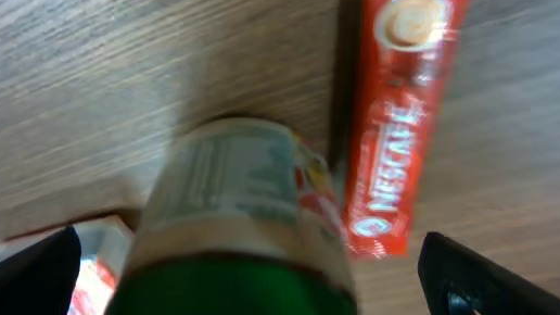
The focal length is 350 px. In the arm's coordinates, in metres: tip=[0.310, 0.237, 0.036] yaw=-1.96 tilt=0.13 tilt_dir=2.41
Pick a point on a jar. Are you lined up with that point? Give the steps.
Jar: pixel (237, 217)
Where the gripper would land: (255, 143)
Offset right in the image ≈ -0.003 m
Offset up in the image ≈ 0.015 m (as if seen from straight overhead; perspective puts the point's pixel below the landing spot)
Image right, in the arm's axes = (cos(yaw), sin(yaw)) = (cos(-1.96), sin(-1.96)) = (-0.379, -0.925)
Image up, in the arm's axes = (-sin(yaw), cos(yaw)) = (0.925, -0.379)
Move = offset right · image right + offset up · image up = -0.003 · (-0.379, -0.925) + 0.015 · (0.925, -0.379) = (0.015, -0.003) m
Target = tip + move = (0.310, 0.237) + (0.015, -0.003) = (0.325, 0.234) m
Distance to move = √(0.015² + (-0.003)²) = 0.015 m
Lined up (within 0.02 m)? 0.015 < 0.02, so yes
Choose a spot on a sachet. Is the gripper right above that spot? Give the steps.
Sachet: pixel (410, 87)
Where the gripper would land: (255, 143)
Offset right in the image ≈ 0.047 m
Offset up in the image ≈ 0.031 m
Image right, in the arm's axes = (cos(yaw), sin(yaw)) = (cos(-1.96), sin(-1.96)) = (-0.379, -0.925)
Image up, in the arm's axes = (-sin(yaw), cos(yaw)) = (0.925, -0.379)
Move = offset right · image right + offset up · image up = 0.047 · (-0.379, -0.925) + 0.031 · (0.925, -0.379) = (0.011, -0.055) m
Target = tip + move = (0.310, 0.237) + (0.011, -0.055) = (0.321, 0.182) m
Distance to move = √(0.011² + (-0.055)²) = 0.056 m
Lined up (within 0.02 m)? 0.056 ≥ 0.02, so no
